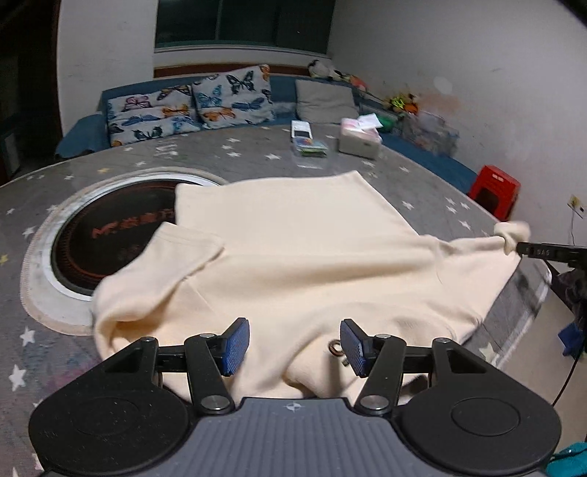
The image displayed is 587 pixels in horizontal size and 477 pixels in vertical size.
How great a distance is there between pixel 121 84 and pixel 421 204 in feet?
7.100

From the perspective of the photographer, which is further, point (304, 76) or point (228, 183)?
point (304, 76)

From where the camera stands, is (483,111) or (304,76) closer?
(483,111)

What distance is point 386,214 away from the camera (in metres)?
0.353

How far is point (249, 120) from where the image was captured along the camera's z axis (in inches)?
71.88

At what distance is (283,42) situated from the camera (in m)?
2.371

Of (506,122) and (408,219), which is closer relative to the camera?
(408,219)

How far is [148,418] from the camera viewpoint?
47mm

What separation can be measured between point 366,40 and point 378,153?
2665mm

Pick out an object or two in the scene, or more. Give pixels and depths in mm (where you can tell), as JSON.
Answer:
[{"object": "round dark hotplate", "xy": [110, 228], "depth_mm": 285}, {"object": "white tissue box", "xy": [360, 139], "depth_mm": 527}, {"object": "grey star-patterned table cover", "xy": [257, 154], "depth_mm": 486}, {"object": "cream shirt", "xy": [294, 250]}, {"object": "small packet", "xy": [310, 147], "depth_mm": 503}]

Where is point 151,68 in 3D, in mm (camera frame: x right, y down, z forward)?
(-1082, -1431, 1468)

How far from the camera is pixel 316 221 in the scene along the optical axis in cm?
32.2

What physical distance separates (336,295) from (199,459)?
0.680ft

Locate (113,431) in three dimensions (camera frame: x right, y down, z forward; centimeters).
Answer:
(-3.9, 3.7, 4.0)

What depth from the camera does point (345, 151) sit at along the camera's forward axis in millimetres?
549

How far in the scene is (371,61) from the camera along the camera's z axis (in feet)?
7.313

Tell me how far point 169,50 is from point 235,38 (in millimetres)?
770

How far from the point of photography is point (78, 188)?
1.134 ft
